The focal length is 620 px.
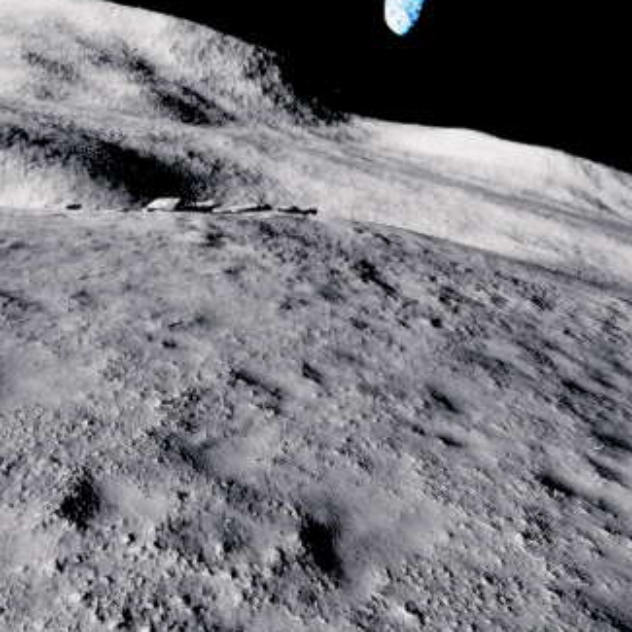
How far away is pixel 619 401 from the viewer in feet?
33.2

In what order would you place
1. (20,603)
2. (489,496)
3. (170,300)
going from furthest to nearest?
1. (170,300)
2. (489,496)
3. (20,603)

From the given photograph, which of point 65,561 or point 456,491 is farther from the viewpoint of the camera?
point 456,491

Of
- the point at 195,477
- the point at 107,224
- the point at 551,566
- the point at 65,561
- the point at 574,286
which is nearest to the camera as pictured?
the point at 65,561

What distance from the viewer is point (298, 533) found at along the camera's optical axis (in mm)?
5277

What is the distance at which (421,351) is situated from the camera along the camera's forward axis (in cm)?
1094

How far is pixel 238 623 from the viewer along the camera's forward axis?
4.23 m

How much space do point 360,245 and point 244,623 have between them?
18436mm

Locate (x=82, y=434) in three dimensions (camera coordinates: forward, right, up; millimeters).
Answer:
(6339, -2177, -1139)

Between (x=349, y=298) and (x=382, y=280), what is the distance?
2.88 meters

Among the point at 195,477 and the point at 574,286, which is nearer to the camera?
the point at 195,477

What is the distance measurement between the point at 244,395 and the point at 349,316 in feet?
16.0

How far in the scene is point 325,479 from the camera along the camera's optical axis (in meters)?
6.19

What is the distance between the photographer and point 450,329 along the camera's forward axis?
1280 centimetres

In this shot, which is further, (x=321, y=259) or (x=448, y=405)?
(x=321, y=259)

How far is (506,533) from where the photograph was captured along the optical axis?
5701mm

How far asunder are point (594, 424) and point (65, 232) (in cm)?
1205

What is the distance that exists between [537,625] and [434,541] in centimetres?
113

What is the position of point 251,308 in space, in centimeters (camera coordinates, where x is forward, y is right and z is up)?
(1165, -110, 13)

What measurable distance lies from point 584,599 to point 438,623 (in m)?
1.41

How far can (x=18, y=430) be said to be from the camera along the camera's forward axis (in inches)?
246

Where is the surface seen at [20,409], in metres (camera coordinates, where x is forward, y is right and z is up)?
(6.64, -2.86, -0.93)

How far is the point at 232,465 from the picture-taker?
6.18 meters
